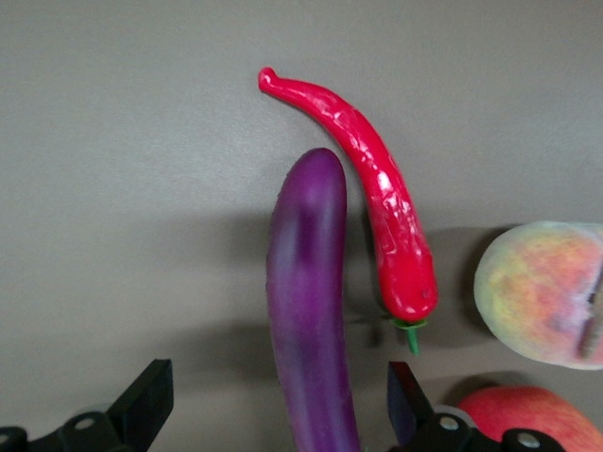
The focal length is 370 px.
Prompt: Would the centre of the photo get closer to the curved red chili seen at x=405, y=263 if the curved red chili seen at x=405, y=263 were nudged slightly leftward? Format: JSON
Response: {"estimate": "yes"}

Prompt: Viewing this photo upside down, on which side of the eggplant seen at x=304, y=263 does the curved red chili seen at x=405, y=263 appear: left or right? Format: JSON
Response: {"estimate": "left"}

